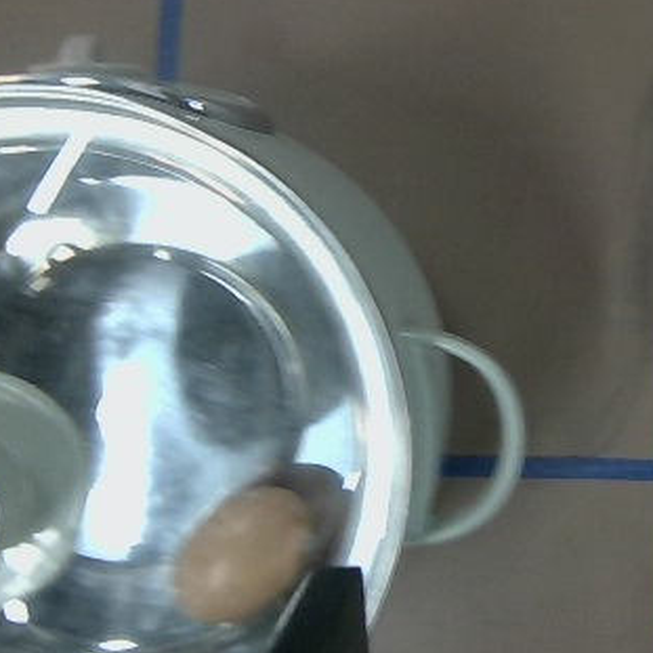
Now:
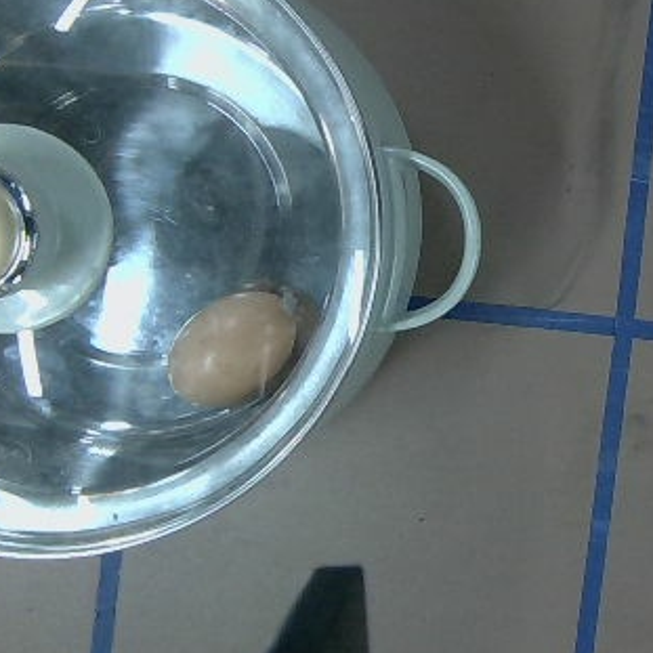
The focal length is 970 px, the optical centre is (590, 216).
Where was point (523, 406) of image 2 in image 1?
[577, 568]
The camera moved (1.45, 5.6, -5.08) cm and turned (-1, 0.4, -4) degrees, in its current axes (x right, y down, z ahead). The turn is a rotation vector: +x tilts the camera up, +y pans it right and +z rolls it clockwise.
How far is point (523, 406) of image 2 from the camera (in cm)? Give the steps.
Same point in image 1: (577, 568)
Lens distortion: small
Corrected for the turn = (577, 568) rotated by (1, -0.4, 4) degrees = (547, 547)
Shift in y = 547 - 406 = 141 px
Pixels from centre = 547 - 216 = 331 px
Depth = (focal length × move down - pixels from centre × move ahead) / shift = (970 × 5.6 - 331 × (-5.08)) / 141 = (5432 - (-1681.48)) / 141 = 7113.48 / 141 = 50.5 cm
